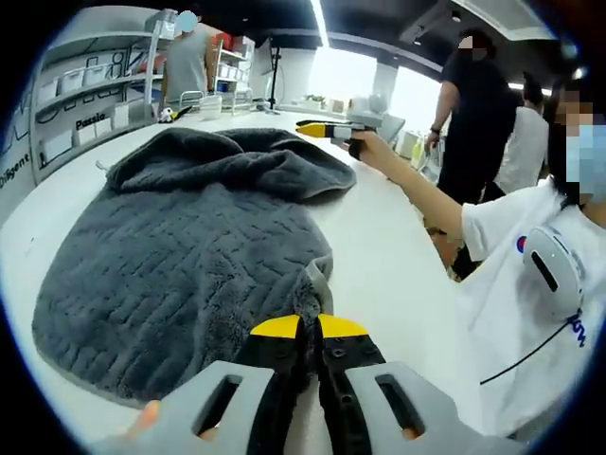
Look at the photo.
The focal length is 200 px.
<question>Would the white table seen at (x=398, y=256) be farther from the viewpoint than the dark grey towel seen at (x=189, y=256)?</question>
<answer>yes</answer>
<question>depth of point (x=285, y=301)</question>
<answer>about 12.4 centimeters</answer>
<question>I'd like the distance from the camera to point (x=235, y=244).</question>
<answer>about 16.2 centimeters</answer>
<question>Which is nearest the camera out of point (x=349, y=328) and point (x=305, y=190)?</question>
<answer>point (x=349, y=328)</answer>
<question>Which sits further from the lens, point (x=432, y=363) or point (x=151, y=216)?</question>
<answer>point (x=151, y=216)</answer>
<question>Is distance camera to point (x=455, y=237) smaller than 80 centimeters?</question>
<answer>yes</answer>
